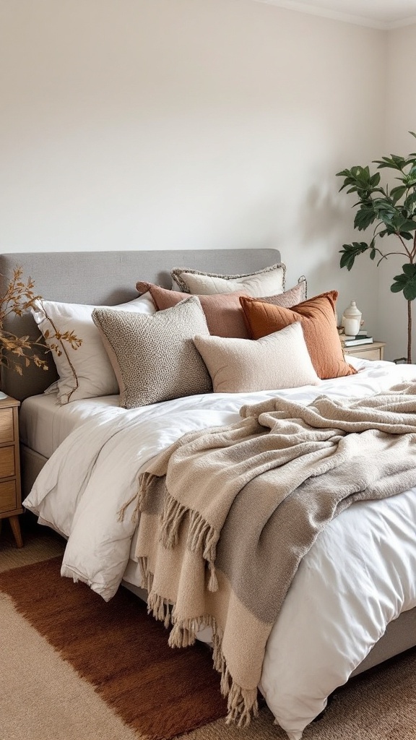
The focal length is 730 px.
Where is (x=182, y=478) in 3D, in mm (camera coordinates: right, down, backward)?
(-76, 322, -2150)

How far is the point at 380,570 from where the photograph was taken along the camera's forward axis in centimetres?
191

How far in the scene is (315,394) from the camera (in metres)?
3.00

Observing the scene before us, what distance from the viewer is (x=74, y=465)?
107 inches

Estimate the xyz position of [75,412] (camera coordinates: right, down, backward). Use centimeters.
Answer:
(-54, 18, -299)

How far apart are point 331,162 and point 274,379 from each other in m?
2.20

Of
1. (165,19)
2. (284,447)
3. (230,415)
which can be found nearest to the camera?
(284,447)

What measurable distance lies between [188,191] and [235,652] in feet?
9.25

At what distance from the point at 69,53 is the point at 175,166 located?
801 millimetres

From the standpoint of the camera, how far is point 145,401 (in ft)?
9.78

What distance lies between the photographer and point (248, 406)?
2.59 metres

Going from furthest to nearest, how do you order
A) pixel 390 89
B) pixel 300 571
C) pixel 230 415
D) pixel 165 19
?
1. pixel 390 89
2. pixel 165 19
3. pixel 230 415
4. pixel 300 571

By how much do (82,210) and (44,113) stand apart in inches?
19.0

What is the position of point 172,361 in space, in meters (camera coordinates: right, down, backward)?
(-0.15, -0.03, -3.06)

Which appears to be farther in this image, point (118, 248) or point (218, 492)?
point (118, 248)

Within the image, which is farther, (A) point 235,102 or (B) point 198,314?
(A) point 235,102

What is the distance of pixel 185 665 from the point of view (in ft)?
7.44

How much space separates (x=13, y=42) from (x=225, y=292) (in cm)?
153

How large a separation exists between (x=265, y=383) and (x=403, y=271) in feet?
6.79

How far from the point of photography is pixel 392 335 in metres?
5.23

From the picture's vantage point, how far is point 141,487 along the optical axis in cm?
229

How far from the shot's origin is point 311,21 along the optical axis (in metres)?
4.52

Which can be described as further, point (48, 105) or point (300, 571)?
point (48, 105)
